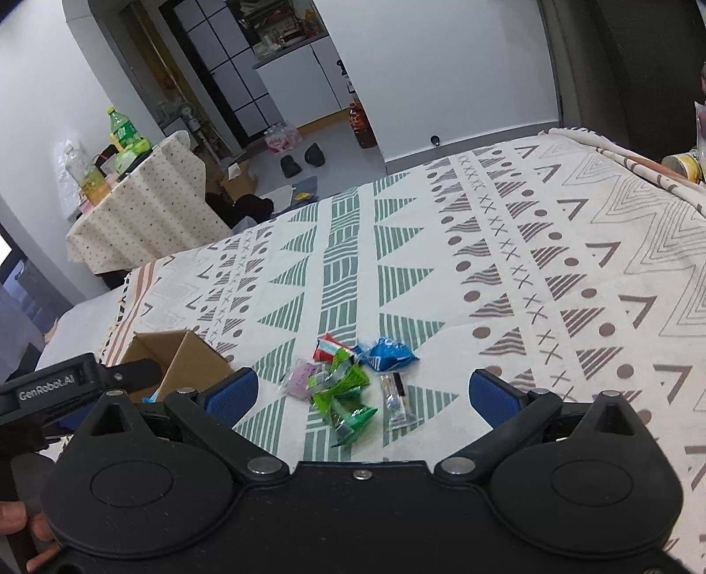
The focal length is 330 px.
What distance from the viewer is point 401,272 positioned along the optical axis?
412mm

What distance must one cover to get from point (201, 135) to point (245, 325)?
298.6cm

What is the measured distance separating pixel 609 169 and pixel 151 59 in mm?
3656

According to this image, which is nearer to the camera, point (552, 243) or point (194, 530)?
point (194, 530)

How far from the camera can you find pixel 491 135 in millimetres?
1345

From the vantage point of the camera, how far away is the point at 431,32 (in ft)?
3.360

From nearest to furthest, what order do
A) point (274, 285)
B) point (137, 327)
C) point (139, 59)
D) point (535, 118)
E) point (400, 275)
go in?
point (400, 275), point (274, 285), point (137, 327), point (535, 118), point (139, 59)

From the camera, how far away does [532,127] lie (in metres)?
1.287

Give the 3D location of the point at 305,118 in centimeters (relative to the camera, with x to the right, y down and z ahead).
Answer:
(-47.4, -142.8, 243.5)

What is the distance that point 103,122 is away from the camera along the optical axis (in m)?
1.194

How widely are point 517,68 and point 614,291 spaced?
136.0 centimetres

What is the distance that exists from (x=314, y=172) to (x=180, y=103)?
192.7cm

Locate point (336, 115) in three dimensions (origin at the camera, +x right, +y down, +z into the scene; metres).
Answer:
(-0.214, -1.425, 2.400)

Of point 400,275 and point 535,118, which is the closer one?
point 400,275

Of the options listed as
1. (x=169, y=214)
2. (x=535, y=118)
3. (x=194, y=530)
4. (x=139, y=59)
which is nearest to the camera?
(x=194, y=530)

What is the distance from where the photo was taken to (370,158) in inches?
68.34

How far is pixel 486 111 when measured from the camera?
4.188 feet

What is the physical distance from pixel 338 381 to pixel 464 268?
0.192 m

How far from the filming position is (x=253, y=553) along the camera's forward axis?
0.114 feet

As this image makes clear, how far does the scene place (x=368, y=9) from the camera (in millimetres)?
963

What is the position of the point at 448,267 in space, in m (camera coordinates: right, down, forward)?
(0.102, -0.028, 0.383)

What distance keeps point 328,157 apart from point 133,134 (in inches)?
51.80

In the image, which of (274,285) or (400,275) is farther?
(274,285)
